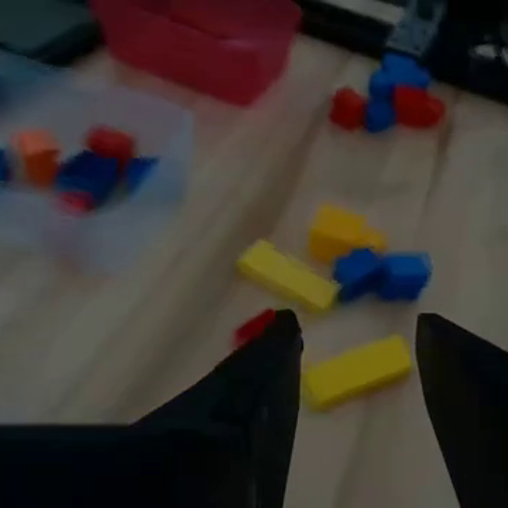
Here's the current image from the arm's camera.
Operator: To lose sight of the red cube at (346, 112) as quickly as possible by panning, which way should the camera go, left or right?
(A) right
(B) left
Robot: (B)
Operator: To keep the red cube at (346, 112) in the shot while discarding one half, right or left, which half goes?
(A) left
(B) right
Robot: (A)
